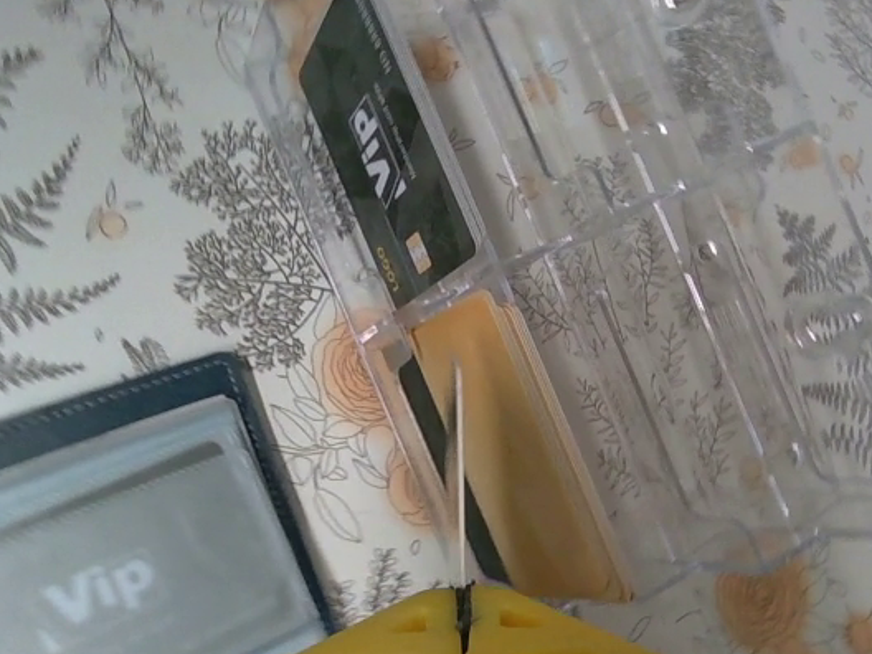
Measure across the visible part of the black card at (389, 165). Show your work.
True size: about 8.4 cm
Opposite edges: (326, 15), (437, 280)
Apparent size = sqrt((437 - 326)^2 + (280 - 15)^2) = 287 px
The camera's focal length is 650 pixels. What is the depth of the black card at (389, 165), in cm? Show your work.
Depth = focal length * true size / apparent size = 650 * 8.4 / 287 = 19.0 cm
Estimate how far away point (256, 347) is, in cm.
20.0
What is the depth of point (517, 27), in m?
0.248
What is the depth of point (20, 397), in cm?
17.7
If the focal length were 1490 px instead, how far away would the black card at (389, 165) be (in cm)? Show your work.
Depth = focal length * true size / apparent size = 1490 * 8.4 / 287 = 43.6 cm
